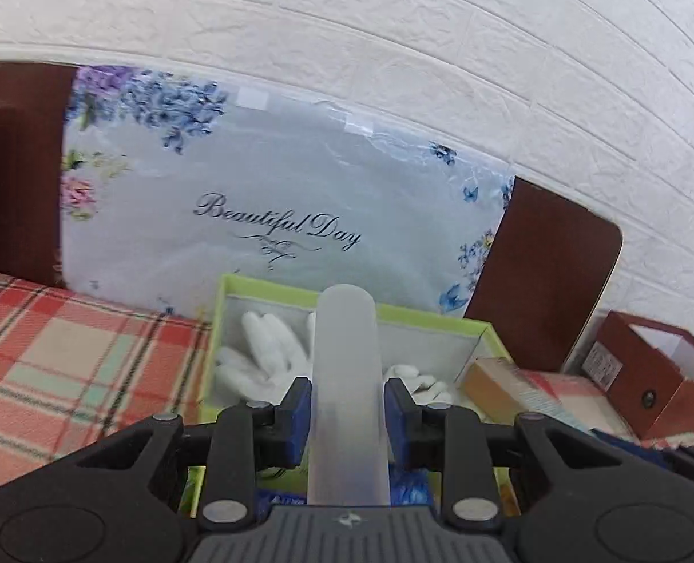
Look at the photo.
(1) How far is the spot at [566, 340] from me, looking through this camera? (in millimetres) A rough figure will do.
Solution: 561 mm or so.
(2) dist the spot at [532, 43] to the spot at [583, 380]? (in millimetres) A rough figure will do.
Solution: Looks like 481 mm.
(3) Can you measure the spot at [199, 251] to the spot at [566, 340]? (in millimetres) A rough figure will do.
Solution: Somewhere around 507 mm.
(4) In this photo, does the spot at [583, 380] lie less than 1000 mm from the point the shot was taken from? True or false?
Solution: true
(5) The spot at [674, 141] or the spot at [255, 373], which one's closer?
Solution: The spot at [255, 373] is nearer.
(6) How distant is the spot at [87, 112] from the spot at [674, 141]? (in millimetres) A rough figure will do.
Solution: 755 mm or so.
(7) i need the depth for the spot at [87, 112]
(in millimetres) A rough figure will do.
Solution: I'd say 345 mm.
